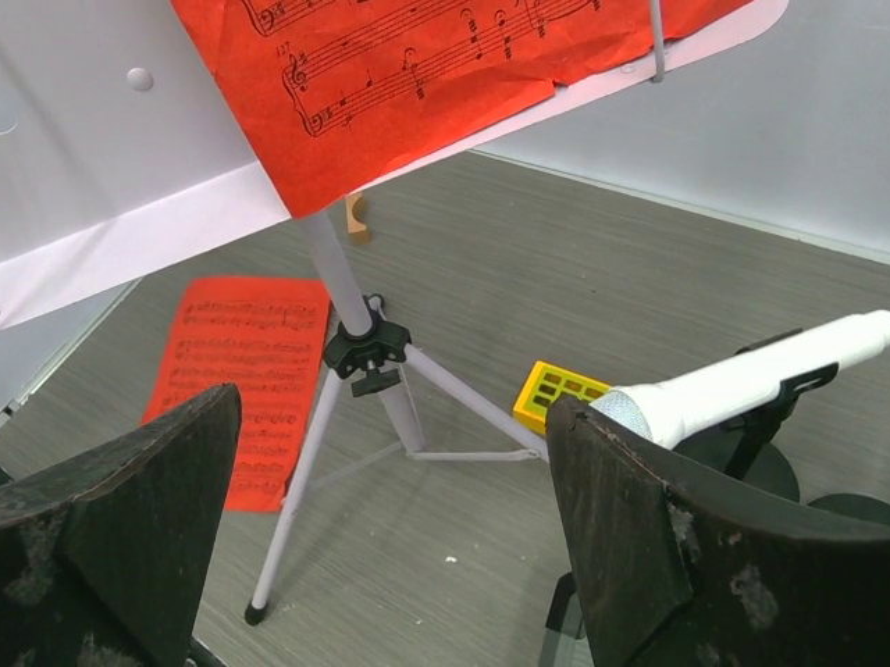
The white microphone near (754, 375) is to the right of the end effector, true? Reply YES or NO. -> YES
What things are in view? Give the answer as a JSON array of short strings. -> ["music stand", "red sheet music on the stand", "red sheet music on the floor", "white microphone", "black microphone holder", "yellow object with square holes", "small tan object", "black gripper fingers", "grey floor", "pale walls"]
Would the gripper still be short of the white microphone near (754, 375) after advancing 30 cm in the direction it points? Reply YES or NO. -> NO
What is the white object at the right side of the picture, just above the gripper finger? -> A microphone in a black holder
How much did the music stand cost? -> The photo doesn't show what the music stand cost, so I can't tell.
